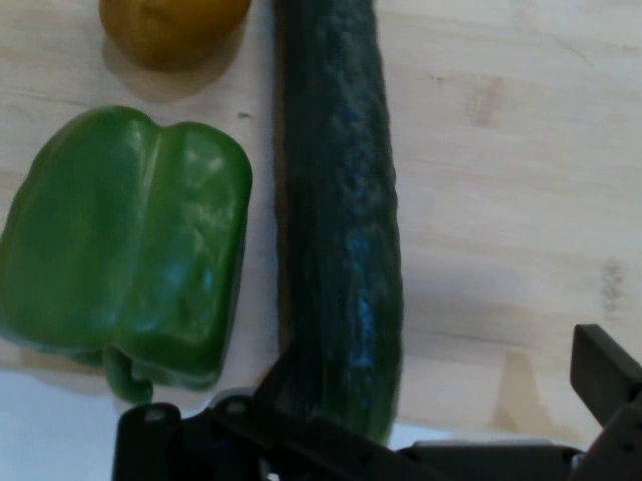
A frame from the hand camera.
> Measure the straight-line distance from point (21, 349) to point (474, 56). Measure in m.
~0.214m.
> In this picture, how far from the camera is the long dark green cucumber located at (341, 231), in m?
~0.181m.
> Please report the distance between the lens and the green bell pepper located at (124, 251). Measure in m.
~0.172m.
